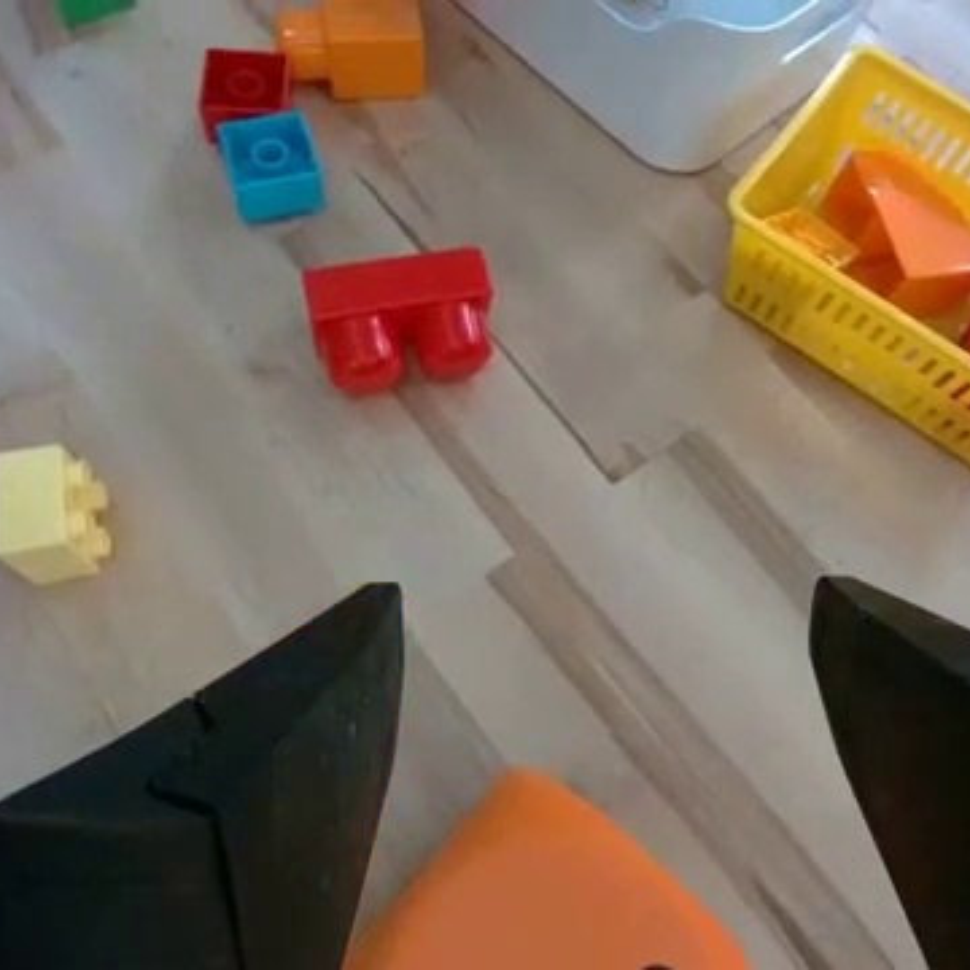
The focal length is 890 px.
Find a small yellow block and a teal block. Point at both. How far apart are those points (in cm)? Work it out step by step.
Small yellow block: at (49, 494), depth ≈ 25.4 cm
Teal block: at (270, 163), depth ≈ 33.5 cm
Difference in the image plane ≈ 13.1 cm
Depth difference = 33.5 - 25.4 = 8.1 cm
Distance = √(difference in the image plane² + depth difference²) = √(13.1² + 8.1²) = 15.4 cm
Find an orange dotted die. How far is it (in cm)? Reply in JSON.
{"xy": [540, 893], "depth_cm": 18.6}
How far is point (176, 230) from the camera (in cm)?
33.3
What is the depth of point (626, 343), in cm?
34.1
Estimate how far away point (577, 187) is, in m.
0.369
